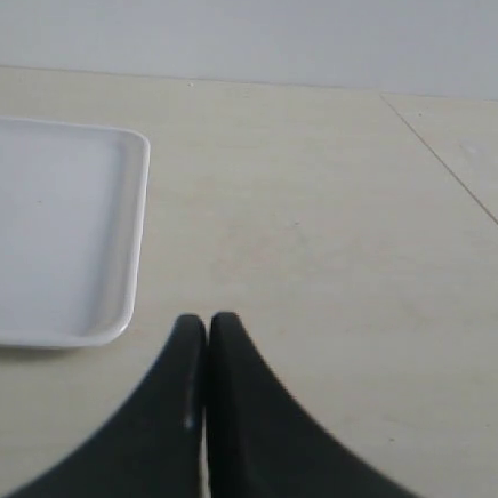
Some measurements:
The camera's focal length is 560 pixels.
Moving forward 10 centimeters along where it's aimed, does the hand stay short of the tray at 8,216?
yes

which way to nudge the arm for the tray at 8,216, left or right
left

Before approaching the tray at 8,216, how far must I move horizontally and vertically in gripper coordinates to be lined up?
14.4 centimeters to the left / 8.0 centimeters down

